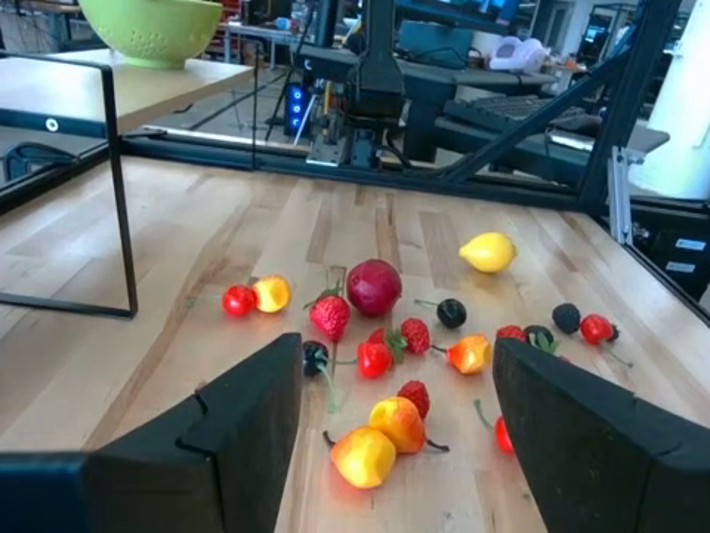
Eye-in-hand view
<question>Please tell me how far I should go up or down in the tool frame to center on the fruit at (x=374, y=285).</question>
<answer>down 0.09 meters</answer>
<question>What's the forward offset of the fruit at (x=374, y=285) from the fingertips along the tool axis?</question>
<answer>0.28 meters</answer>
